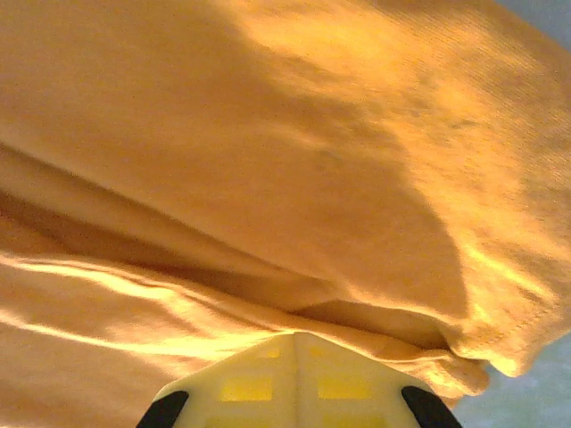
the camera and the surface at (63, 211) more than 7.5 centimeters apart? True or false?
True
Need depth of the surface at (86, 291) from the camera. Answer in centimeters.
Roughly 12.6 centimeters.
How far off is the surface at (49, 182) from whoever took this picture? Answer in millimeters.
It's about 112 millimeters away.
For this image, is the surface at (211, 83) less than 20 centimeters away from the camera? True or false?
True
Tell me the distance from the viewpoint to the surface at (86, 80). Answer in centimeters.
Close to 10.0 centimeters.
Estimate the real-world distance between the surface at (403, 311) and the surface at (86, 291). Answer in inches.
Best guess: 4.7 inches.
